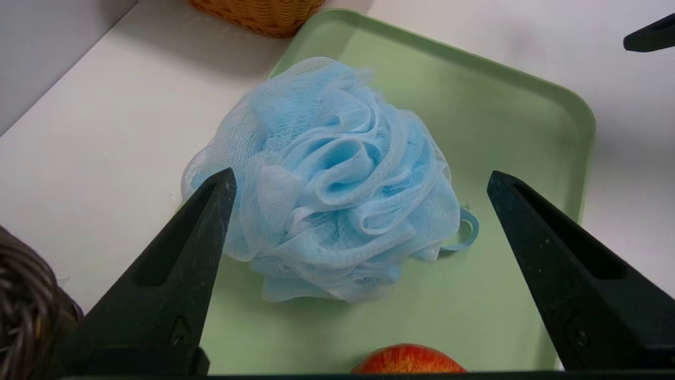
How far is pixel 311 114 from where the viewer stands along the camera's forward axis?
15.3 cm

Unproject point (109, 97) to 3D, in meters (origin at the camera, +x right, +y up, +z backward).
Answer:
(-0.194, 0.080, -0.287)

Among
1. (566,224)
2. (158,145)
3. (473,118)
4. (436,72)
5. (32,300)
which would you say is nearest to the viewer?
(566,224)

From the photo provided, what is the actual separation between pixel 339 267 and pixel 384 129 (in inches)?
2.52

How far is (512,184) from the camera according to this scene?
0.11m

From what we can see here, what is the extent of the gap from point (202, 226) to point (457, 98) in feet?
0.89

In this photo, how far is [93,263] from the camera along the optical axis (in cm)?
23.2

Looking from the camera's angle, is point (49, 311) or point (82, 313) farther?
point (82, 313)

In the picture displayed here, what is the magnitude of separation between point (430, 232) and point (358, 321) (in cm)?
9.7

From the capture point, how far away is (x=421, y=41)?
321mm

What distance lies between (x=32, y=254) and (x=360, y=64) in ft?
0.89

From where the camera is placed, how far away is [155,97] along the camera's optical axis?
0.29 m

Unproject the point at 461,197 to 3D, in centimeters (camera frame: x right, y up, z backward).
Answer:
(9.6, -0.4, -26.3)

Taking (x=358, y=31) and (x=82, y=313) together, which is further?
(x=358, y=31)

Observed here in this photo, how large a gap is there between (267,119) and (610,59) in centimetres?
36.5

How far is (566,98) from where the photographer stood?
29.9 cm

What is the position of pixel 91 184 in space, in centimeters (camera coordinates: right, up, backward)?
(-18.6, 0.6, -25.6)

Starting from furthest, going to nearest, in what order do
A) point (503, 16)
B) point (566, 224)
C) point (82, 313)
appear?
point (503, 16) → point (82, 313) → point (566, 224)

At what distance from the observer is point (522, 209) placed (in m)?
0.10

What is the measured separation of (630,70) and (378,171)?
0.34m

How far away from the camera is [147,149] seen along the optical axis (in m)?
0.27

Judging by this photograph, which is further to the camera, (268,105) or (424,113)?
(424,113)

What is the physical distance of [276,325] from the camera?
0.22 meters
